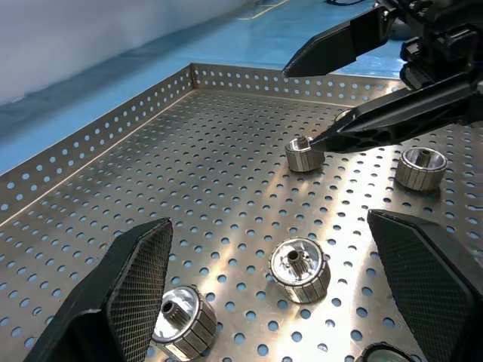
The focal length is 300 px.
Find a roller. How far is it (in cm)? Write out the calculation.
Location: (301, 268)
Edges: (289, 239), (310, 303)
Size in pixels = √((310 - 289)² + (303 - 239)²) = 67 px
Physical size ≈ 4.1 cm
Distance = focal length × physical size / size in pixels = 300 × 4.1 / 67 = 18.4 cm
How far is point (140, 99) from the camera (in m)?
0.378
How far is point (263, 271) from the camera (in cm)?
19.9
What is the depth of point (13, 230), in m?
0.256
